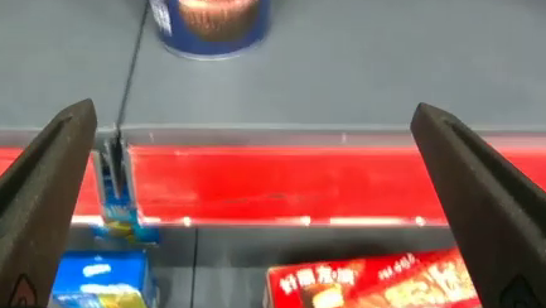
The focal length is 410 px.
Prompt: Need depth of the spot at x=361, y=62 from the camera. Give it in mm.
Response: 226 millimeters

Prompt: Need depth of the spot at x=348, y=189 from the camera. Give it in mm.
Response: 204 millimeters

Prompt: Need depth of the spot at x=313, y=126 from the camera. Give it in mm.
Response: 197 millimeters

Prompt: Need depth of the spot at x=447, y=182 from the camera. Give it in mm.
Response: 110 millimeters

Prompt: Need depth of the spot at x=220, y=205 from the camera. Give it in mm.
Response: 201 millimeters

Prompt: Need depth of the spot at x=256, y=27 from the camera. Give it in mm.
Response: 218 millimeters

